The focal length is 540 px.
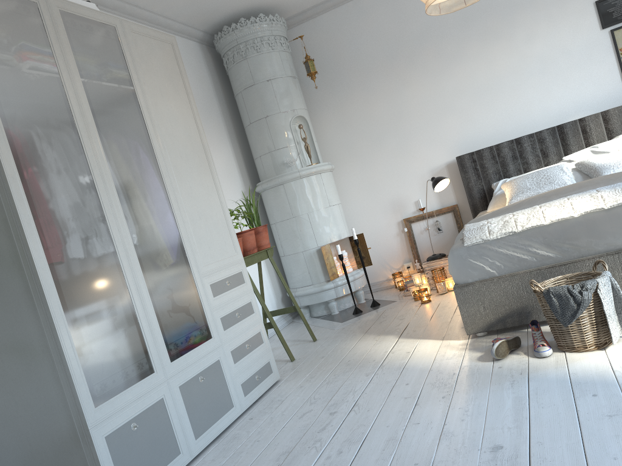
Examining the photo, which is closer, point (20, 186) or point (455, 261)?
point (20, 186)

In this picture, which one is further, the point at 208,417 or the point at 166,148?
the point at 166,148

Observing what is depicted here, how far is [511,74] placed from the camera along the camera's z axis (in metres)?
4.68

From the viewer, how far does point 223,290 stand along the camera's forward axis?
3.01 meters

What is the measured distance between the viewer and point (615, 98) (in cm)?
443

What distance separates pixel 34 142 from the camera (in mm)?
3486

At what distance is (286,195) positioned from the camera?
4.79 meters

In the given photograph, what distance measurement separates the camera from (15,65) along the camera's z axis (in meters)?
3.65

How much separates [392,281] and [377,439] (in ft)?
10.8

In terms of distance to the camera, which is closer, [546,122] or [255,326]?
[255,326]

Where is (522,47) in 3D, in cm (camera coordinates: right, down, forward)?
(182, -168, 462)

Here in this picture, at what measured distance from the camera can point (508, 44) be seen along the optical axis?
4655mm

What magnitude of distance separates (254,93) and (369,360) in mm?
2741

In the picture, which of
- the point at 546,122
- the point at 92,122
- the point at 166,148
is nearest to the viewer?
the point at 92,122

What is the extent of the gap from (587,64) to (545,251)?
2530 millimetres

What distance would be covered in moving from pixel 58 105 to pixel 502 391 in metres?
3.36

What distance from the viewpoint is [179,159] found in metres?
2.94

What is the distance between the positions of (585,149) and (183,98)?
128 inches

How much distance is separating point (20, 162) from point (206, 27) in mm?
2151

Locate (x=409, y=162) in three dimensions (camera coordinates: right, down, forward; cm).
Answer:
(93, -77, 512)

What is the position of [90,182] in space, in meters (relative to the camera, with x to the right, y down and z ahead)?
(-1.49, -0.41, 3.65)

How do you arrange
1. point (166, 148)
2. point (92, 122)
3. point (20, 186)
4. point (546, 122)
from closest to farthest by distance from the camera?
point (20, 186) → point (92, 122) → point (166, 148) → point (546, 122)

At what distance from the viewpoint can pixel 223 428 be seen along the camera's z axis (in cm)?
270
